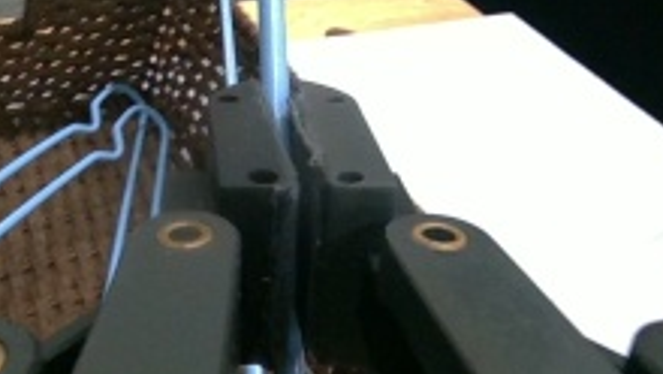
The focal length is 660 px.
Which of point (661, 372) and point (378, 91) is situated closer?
point (661, 372)

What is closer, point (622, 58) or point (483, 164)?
point (483, 164)

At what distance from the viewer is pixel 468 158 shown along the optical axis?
54.6 cm

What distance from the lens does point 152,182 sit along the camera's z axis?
1.264 ft

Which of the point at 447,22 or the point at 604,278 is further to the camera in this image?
the point at 447,22

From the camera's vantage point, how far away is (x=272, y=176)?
93mm

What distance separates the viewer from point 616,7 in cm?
134.8

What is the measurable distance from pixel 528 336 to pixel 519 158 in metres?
0.53

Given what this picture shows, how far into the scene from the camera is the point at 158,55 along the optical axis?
1.349 feet

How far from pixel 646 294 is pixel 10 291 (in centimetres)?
42.8

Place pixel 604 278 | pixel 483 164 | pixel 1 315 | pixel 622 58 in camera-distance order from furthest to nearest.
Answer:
pixel 622 58
pixel 483 164
pixel 604 278
pixel 1 315

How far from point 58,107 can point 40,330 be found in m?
0.17

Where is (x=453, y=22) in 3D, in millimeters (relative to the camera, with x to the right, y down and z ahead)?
(128, -178, 740)

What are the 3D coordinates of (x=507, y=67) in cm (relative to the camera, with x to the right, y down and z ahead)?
(17.5, -12.1, 70.0)

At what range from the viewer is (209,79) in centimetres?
37.1

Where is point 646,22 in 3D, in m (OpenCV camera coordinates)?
(0.569, -0.301, 1.301)

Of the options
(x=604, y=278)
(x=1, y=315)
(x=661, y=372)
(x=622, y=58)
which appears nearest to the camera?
(x=661, y=372)

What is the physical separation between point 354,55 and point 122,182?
29.1 centimetres

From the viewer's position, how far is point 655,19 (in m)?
1.29

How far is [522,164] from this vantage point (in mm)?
572

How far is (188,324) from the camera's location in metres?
0.06

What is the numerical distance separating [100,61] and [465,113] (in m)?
0.33
